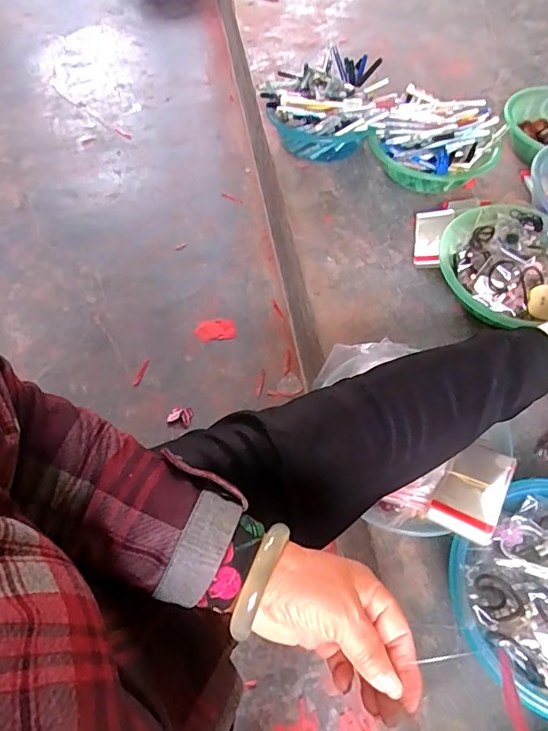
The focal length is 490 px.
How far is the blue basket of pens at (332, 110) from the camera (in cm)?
95.7
